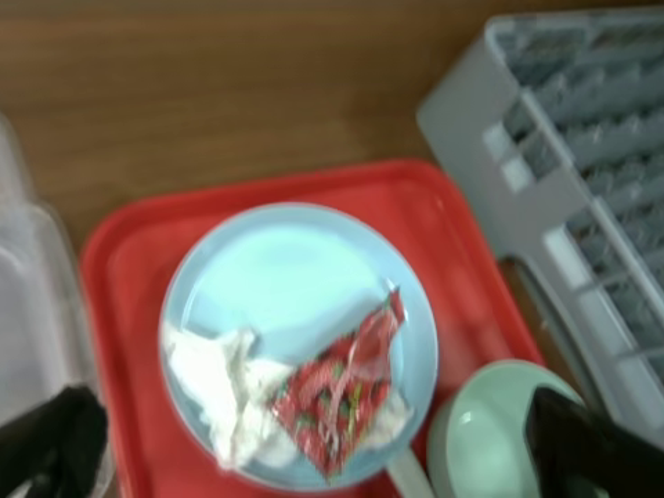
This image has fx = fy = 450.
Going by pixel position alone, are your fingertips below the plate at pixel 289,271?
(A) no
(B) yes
(B)
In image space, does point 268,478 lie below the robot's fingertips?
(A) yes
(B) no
(A)
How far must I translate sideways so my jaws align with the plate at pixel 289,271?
Left 19 mm
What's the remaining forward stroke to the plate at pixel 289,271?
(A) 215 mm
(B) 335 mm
(A)
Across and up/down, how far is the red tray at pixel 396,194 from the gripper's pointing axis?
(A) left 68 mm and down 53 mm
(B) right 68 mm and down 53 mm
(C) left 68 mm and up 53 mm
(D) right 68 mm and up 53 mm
(B)
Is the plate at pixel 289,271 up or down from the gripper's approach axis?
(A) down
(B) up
(A)
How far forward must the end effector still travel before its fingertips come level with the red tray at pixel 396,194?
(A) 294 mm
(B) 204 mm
(A)
